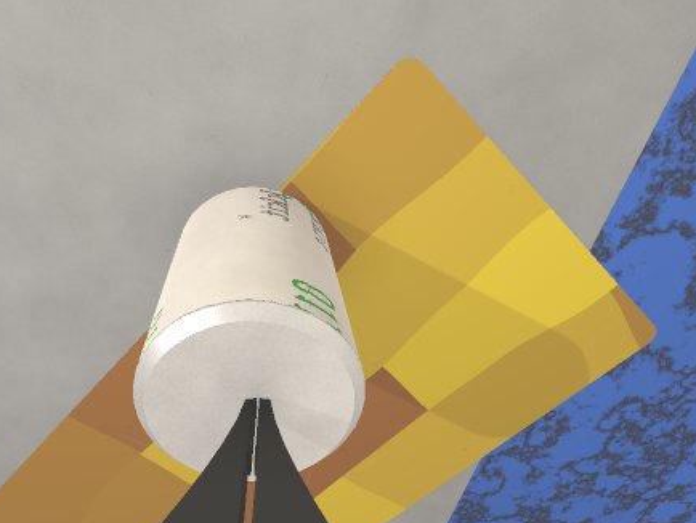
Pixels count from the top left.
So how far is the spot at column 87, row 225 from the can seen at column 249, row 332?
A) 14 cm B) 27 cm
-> A) 14 cm
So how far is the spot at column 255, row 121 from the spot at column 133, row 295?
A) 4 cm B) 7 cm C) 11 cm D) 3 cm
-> C) 11 cm
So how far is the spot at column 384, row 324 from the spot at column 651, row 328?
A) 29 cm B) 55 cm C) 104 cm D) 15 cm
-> D) 15 cm
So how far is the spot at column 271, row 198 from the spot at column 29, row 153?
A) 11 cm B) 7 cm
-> A) 11 cm
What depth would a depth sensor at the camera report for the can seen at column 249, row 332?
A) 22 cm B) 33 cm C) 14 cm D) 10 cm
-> C) 14 cm
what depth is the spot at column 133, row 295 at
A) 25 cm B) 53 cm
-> A) 25 cm
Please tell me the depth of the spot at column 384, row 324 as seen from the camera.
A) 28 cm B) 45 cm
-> A) 28 cm
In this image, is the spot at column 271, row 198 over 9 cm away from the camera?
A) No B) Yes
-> B) Yes
